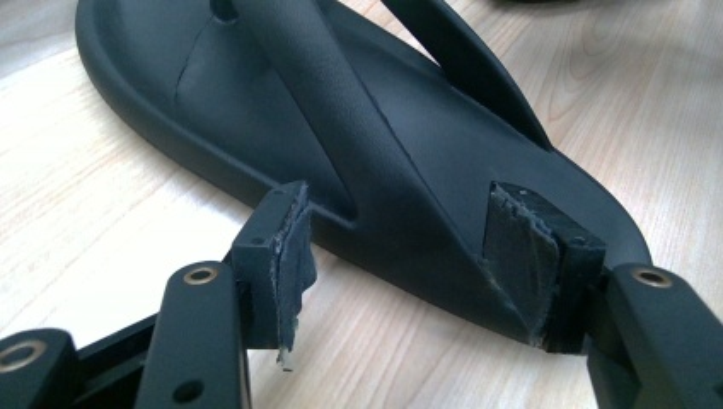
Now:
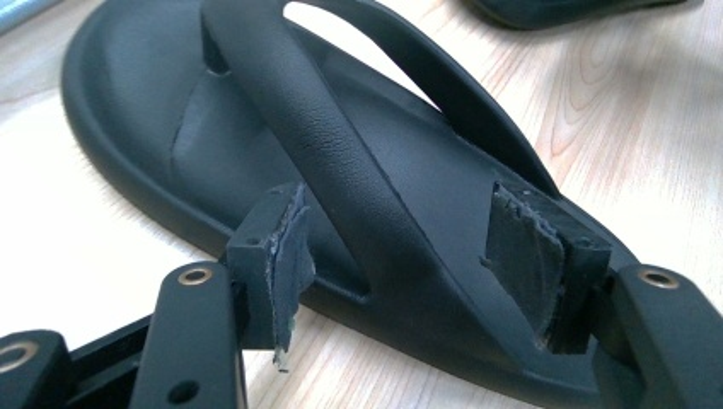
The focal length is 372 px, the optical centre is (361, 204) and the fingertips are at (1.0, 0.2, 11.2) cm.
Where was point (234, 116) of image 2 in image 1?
[239, 60]
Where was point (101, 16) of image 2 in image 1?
out of view
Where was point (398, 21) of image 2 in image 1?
out of view
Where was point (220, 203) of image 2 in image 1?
[222, 134]
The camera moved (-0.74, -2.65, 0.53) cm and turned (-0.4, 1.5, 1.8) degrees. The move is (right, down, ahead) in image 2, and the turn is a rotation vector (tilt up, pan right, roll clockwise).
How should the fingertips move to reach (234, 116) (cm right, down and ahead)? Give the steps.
Same point in image 1: (239, 60)
Lens distortion: small
Without the rotation = (239, 60) rotated by (0.4, -1.5, -1.8) degrees = (223, 60)
Parallax in y = 60 - 116 = -56 px
Pixels from centre = 60 - 204 = -144 px
Depth = (focal length · move down - pixels from centre · move ahead) / parallax = (372 · (-2.65) - (-144) · 0.53) / (-56) = (-985.8 - (-76.32)) / (-56) = -909.48 / (-56) = 16.2 cm
Right of the camera = (x - centre x) · depth / focal length = (234 - 361) · 16.2 / 372 = -5.5 cm
Down from the camera = (y - centre y) · depth / focal length = (116 - 204) · 16.2 / 372 = -3.8 cm
From the fingertips = (right, down, depth) - fingertips = (-5.5, -3.8, 16.2) - (1.0, 0.2, 11.2) = (-6.5, -4.0, 5.0) cm
Between the fingers? no
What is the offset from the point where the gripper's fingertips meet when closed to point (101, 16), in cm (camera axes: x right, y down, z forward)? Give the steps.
Same point in image 1: out of view, so can't triangulate
Depth ≈ 16.0 cm
Right of the camera ≈ -11.4 cm
Down from the camera ≈ -8.2 cm
From the fingertips = (right, down, depth) - fingertips = (-11.4, -8.2, 16.0) - (1.0, 0.2, 11.2) = (-12.4, -8.4, 4.8) cm
Between the fingers? no
